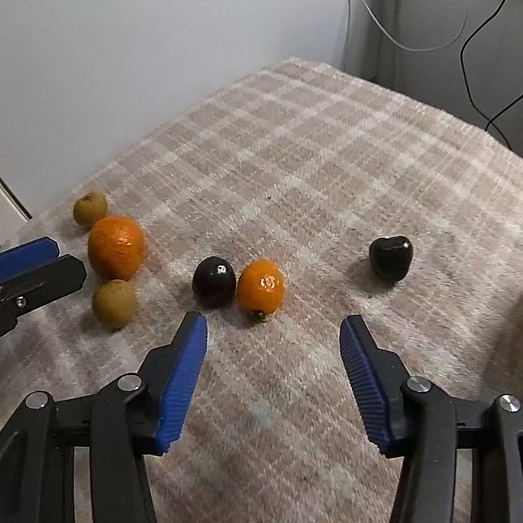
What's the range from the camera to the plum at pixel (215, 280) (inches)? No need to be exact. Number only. 7
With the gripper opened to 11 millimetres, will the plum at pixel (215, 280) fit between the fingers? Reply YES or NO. NO
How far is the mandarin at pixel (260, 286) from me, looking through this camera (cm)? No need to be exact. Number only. 16
